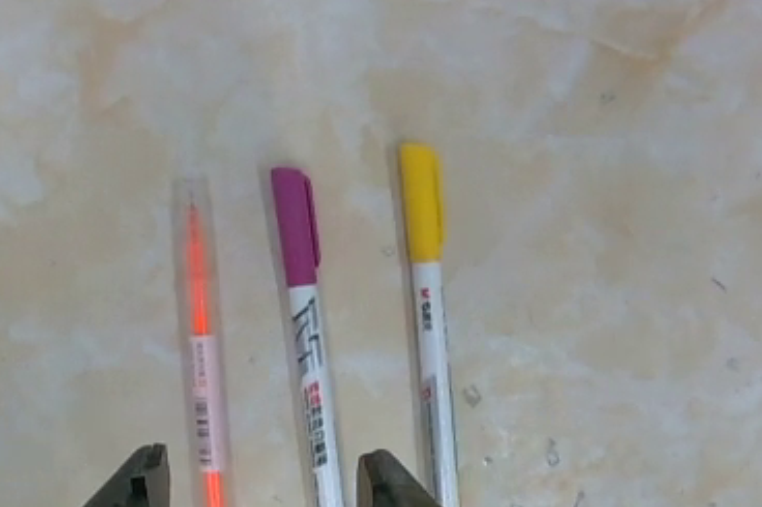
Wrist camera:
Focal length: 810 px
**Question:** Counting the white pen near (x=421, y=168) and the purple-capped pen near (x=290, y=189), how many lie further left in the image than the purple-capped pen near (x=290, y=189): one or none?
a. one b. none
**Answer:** b

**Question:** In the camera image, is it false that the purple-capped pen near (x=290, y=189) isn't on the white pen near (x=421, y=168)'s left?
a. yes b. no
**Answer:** a

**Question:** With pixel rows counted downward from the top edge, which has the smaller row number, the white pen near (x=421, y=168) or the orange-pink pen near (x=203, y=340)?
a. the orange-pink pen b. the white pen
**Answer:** b

